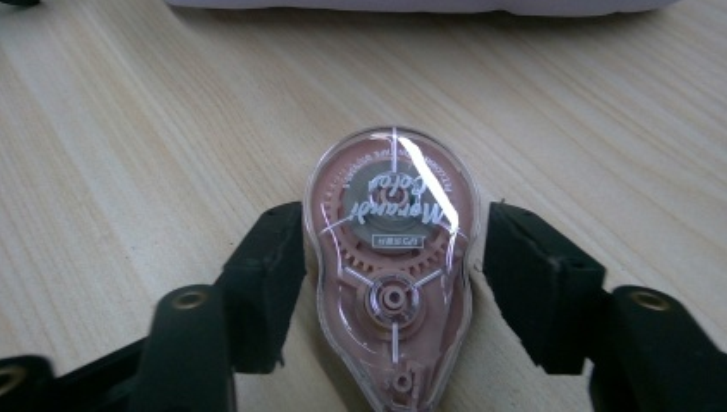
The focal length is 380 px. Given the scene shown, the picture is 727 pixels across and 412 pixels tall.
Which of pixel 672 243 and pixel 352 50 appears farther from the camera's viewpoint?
pixel 352 50

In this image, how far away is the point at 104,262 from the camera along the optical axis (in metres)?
0.113

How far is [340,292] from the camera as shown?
0.336ft

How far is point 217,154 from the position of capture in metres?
0.129

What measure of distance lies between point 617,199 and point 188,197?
143 millimetres

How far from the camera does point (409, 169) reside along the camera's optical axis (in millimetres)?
112

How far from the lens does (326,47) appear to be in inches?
5.87

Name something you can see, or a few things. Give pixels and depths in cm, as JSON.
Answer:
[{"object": "pink correction tape dispenser", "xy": [391, 264], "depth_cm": 10.3}]

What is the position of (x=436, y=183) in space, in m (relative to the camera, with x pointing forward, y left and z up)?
(0.111, -0.022, 0.007)

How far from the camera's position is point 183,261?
0.113 m

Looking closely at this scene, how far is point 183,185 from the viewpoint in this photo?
0.405ft

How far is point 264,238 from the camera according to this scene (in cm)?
7.7

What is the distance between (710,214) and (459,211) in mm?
95

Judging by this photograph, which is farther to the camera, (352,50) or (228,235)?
(352,50)

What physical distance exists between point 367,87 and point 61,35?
125mm

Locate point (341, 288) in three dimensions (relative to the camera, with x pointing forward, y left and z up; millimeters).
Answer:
(102, 6, -23)

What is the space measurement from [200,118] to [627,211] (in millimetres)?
151
